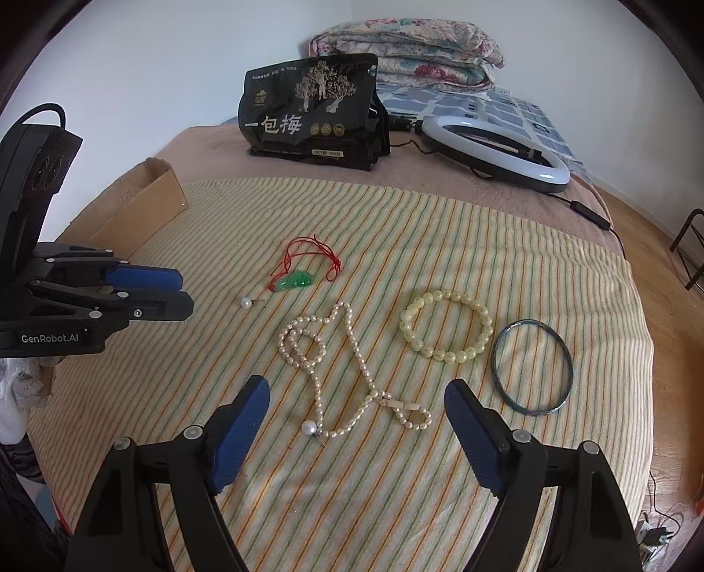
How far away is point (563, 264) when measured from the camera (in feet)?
0.64

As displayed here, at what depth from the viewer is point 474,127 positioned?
0.39 m

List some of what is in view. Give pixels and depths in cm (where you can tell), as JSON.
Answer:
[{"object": "cream bead bracelet", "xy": [447, 326]}, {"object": "pearl necklace", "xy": [365, 375]}, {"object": "ring light", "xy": [497, 154]}, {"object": "dark bangle", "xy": [533, 368]}, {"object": "black snack bag", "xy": [313, 115], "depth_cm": 28.8}, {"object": "green pendant", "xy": [296, 280], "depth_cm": 20.2}]

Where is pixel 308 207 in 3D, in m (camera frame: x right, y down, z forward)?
(-0.046, -0.099, 0.259)

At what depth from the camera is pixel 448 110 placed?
55.4cm

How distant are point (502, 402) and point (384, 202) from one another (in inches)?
8.21

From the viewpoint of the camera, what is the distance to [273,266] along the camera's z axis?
219 mm

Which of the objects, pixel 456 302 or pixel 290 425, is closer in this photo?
pixel 290 425

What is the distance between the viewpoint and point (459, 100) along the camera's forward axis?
64.2 cm

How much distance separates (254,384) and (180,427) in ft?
0.34

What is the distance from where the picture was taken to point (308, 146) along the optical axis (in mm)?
312

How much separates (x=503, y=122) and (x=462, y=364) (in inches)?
28.69

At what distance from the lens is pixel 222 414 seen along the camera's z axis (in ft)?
0.26

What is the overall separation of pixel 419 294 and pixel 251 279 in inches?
5.24

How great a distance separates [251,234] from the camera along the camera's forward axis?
24.4 cm

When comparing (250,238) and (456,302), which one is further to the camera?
(250,238)

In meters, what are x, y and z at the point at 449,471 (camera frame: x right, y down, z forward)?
(0.053, 0.092, 0.124)

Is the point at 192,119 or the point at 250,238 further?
the point at 192,119
